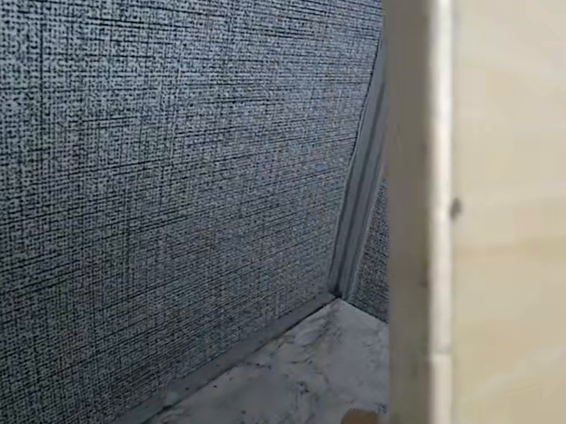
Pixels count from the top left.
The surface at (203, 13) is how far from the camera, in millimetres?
590 mm

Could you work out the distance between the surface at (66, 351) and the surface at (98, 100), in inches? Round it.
8 in

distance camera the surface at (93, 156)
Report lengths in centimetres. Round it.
55 cm

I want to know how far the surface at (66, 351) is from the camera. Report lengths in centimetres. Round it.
59 cm

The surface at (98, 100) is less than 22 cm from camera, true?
no

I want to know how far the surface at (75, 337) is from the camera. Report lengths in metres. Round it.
0.59 m

